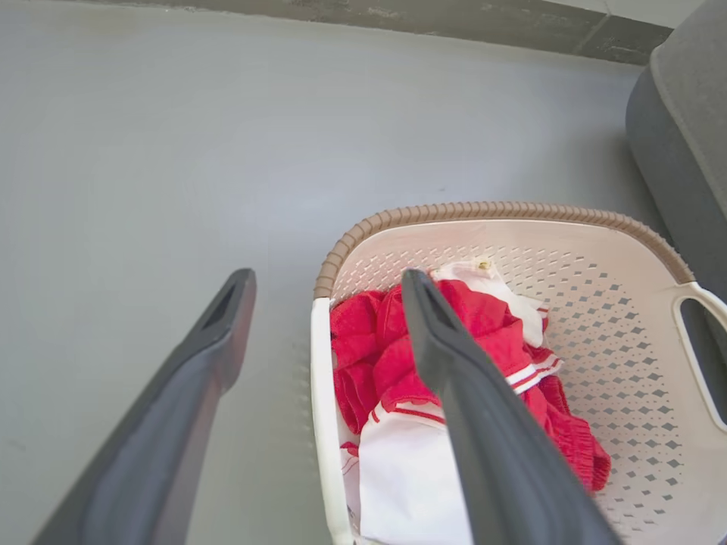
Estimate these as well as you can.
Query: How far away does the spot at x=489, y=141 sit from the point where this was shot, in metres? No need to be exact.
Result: 0.48
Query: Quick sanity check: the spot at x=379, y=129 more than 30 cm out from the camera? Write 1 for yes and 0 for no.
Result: 1
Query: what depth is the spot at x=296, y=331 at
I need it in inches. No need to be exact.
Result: 13
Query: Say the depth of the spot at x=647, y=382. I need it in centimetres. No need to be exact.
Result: 29
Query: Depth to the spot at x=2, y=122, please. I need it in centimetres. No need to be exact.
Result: 29
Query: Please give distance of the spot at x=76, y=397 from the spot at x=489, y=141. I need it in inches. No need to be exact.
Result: 20
